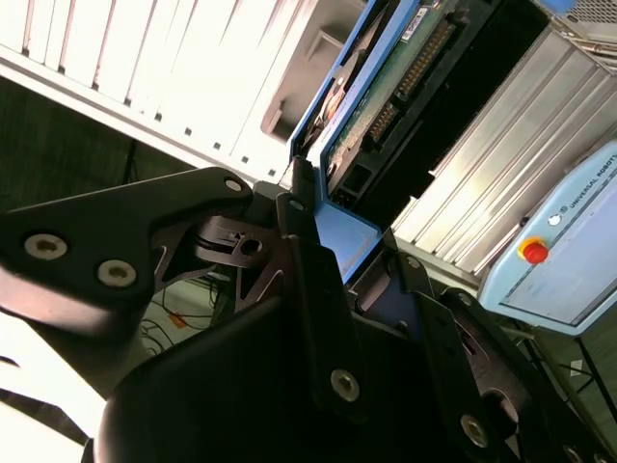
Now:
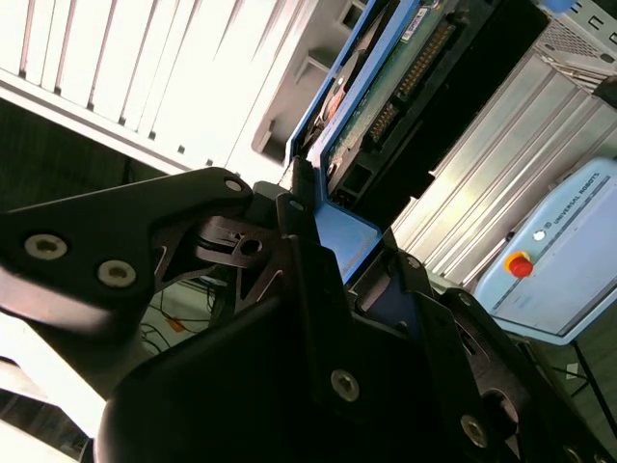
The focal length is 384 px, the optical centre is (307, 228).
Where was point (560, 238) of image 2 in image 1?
[576, 223]
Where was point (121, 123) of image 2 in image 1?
[127, 104]
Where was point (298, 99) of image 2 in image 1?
[309, 79]
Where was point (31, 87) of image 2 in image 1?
[34, 65]
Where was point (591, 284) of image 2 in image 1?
[606, 271]
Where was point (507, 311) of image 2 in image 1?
[520, 299]
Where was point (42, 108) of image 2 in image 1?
[46, 87]
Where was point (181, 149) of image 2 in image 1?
[188, 132]
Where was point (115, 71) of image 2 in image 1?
[121, 50]
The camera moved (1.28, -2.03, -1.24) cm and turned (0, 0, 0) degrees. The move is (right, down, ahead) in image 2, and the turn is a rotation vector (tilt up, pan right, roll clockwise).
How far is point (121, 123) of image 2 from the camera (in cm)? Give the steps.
Match in image 1: (127, 104)
Lens distortion: small
Corrected for the turn = (127, 104) rotated by (0, 0, 0) degrees = (127, 104)
Shift in y = 104 - 123 = -19 px
Pixels from centre = 104 - 228 = -124 px
Depth = (focal length * move down - pixels from centre * move ahead) / shift = (384 * (-2.03) - (-124) * (-1.24)) / (-19) = (-779.52 - 153.76) / (-19) = -933.28 / (-19) = 49.1 cm
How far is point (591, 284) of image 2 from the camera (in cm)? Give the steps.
Match in image 1: (606, 271)
Lens distortion: small
Corrected for the turn = (606, 271) rotated by (0, 0, 0) degrees = (606, 271)
Shift in x = 606 - 591 = 15 px
Pixels from centre = 606 - 307 = 299 px
Depth = (focal length * move right - pixels from centre * move ahead) / shift = (384 * 1.28 - 299 * (-1.24)) / 15 = (491.52 - (-370.76)) / 15 = 862.28 / 15 = 57.5 cm
